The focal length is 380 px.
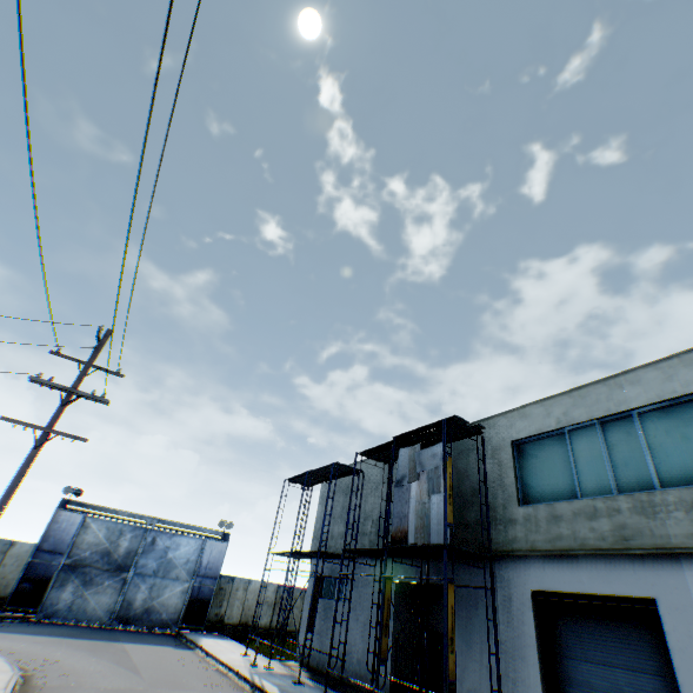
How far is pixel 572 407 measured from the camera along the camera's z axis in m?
12.9

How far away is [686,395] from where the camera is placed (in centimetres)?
1027

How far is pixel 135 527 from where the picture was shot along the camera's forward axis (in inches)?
1067

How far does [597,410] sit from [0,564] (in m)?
32.4

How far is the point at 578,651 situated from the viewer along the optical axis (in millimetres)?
10494

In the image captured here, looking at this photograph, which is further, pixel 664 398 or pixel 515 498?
pixel 515 498

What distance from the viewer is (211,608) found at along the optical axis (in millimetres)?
27635

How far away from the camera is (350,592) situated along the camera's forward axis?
1817 centimetres

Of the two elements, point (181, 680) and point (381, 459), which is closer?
point (181, 680)

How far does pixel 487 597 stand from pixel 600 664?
3.59m

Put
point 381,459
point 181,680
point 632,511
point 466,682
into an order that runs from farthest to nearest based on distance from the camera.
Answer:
point 381,459 > point 181,680 > point 466,682 > point 632,511

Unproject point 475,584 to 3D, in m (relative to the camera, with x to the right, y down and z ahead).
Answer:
(4.69, 8.56, 13.60)

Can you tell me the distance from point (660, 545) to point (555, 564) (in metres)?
3.08

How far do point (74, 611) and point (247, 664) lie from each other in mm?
13570

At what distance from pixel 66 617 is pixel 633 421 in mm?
31700

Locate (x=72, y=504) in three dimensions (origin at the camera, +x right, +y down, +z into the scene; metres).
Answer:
(-18.33, 10.60, 26.05)

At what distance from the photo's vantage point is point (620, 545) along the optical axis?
1017 cm

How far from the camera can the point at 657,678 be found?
895 centimetres

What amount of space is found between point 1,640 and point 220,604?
47.2 feet

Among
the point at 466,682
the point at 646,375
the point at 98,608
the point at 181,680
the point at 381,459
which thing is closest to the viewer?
the point at 646,375

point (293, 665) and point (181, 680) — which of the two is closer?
point (181, 680)

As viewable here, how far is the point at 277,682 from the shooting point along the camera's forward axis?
1505cm

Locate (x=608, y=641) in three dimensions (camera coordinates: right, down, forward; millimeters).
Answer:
(7002, 7868, 9996)
